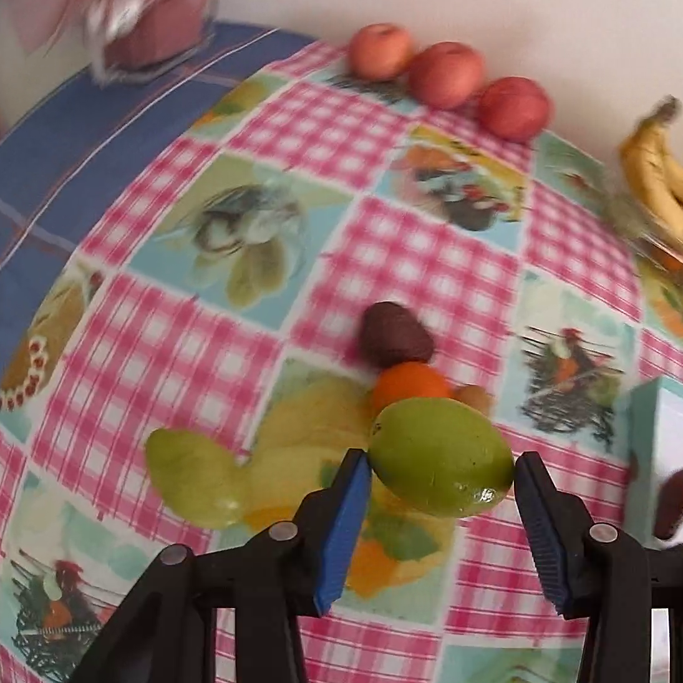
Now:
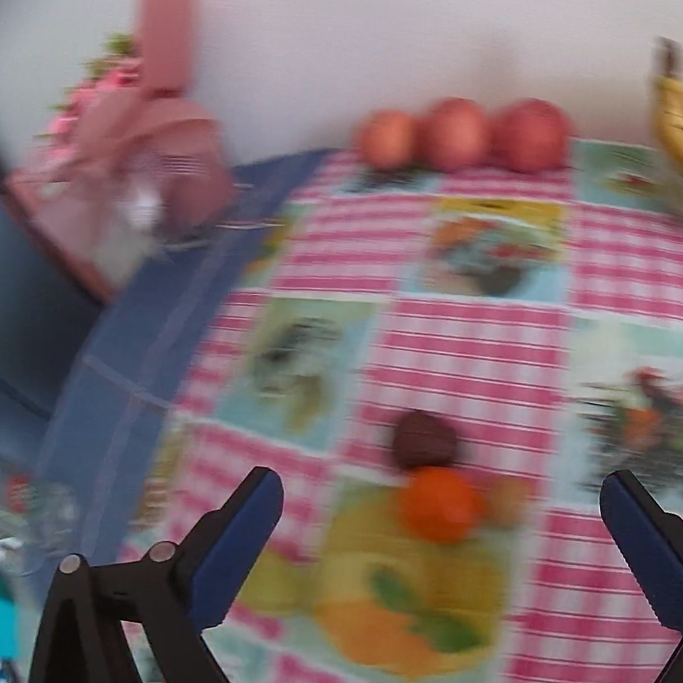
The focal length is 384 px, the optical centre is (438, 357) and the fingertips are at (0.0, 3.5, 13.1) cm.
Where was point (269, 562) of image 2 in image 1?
[195, 452]
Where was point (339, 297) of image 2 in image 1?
[306, 177]
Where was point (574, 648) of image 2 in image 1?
[516, 556]
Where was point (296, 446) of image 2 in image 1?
[239, 318]
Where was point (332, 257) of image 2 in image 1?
[303, 137]
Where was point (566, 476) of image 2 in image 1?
[507, 398]
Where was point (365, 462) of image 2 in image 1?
[321, 348]
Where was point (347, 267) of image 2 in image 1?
[317, 151]
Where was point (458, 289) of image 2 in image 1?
[428, 209]
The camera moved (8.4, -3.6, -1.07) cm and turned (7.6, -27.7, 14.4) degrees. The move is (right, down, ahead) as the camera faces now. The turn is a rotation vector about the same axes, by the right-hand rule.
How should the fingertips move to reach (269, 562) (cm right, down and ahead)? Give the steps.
Match in image 1: (195, 452)
Lens distortion: noticeable, but triangulation still works here
Corrected for the turn = (195, 452) rotated by (-7.6, 27.7, -14.4) degrees = (433, 521)
Disparity in x = 433 − 269 = 164 px
Pixels from centre = 433 − 438 = -5 px
Depth = (focal length × move right − pixels from centre × move ahead) / disparity = (384 × 8.4 − (-5) × (-1.07)) / 164 = (3225.6 − 5.35) / 164 = 3220.25 / 164 = 19.6 cm
Right of the camera ≈ -10.5 cm
Down from the camera ≈ 12.7 cm
Offset = (right, down, depth) − fingertips = (-10.5, 12.7, 19.6) − (0.0, 3.5, 13.1) = (-10.5, 9.2, 6.5) cm
Between the fingers? no
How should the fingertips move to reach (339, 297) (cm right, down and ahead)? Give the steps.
Match in image 1: (306, 177)
Lens distortion: too large to triangulate
Depth by eye ≈ 28.9 cm
Right of the camera ≈ -7.7 cm
Down from the camera ≈ -4.7 cm
Offset = (right, down, depth) − fingertips = (-7.7, -4.7, 28.9) − (0.0, 3.5, 13.1) = (-7.7, -8.2, 15.8) cm
Between the fingers? no
